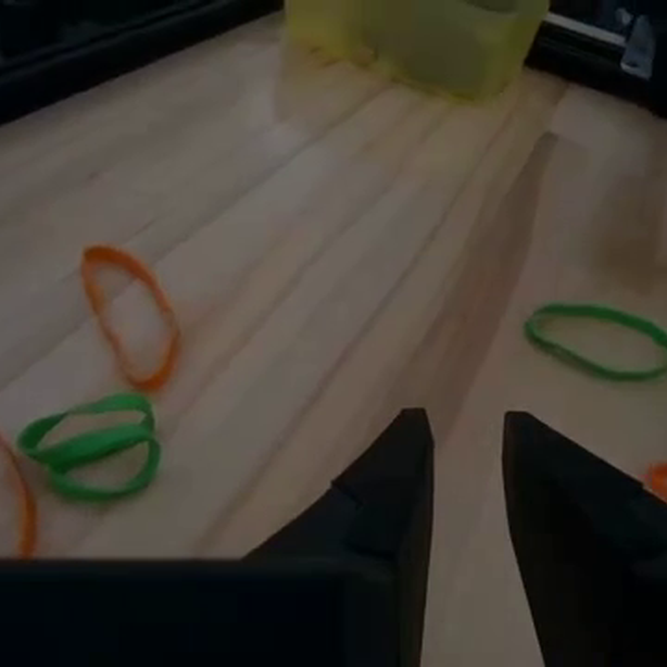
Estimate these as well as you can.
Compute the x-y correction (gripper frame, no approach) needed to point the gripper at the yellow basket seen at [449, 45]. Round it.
Move 0.01 meters right and 0.10 meters up.
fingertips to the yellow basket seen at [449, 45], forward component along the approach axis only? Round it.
Roughly 0.36 meters ahead of the tips.
